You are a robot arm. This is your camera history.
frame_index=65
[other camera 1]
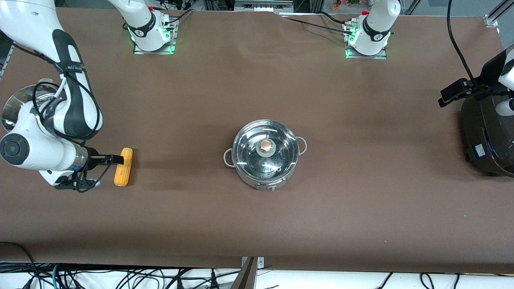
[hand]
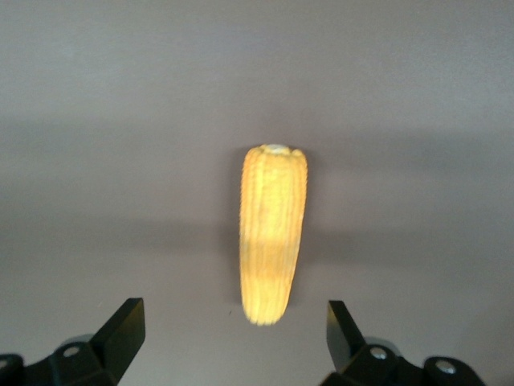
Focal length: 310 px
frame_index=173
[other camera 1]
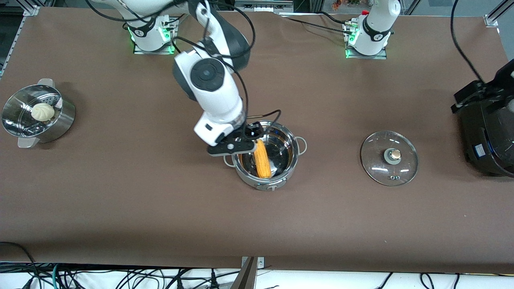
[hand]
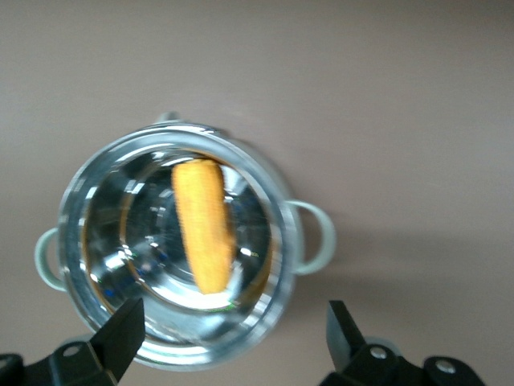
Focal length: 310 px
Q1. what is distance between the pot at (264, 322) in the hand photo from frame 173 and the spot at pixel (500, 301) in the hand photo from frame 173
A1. 32.7 cm

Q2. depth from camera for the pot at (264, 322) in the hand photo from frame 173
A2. 28.3 cm

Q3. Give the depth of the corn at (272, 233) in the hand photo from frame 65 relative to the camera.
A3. 23.4 cm

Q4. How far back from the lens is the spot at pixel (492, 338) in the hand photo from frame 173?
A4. 40.2 cm

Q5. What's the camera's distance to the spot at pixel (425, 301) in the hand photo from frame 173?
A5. 40.8 cm

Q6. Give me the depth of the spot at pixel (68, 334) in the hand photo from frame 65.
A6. 32.9 cm

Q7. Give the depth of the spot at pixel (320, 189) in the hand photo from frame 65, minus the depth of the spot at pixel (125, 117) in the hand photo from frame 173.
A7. -16.5 cm

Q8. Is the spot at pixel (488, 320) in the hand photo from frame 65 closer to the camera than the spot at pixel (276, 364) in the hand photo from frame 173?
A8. yes

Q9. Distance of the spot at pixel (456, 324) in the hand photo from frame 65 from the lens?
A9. 30.3 cm

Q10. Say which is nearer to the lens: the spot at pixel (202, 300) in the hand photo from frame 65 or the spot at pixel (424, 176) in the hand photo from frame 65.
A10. the spot at pixel (424, 176) in the hand photo from frame 65

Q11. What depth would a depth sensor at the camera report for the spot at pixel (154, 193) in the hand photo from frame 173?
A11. 36.2 cm

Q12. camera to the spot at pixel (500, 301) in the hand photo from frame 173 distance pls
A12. 39.8 cm

